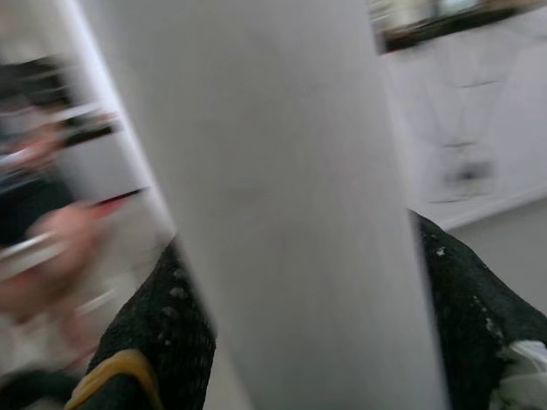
The spot at pixel [255, 119] appears at a camera distance of 2.8 inches.
In this image, the depth of the spot at pixel [152, 80] is roughly 2.8 inches.
The direct distance between the spot at pixel [190, 95] and the spot at pixel [326, 40] works out to 1.1 inches.
The spot at pixel [326, 40] lies at roughly 2.7 inches from the camera.
From the look of it, the spot at pixel [190, 95] is 2.8 inches from the camera.
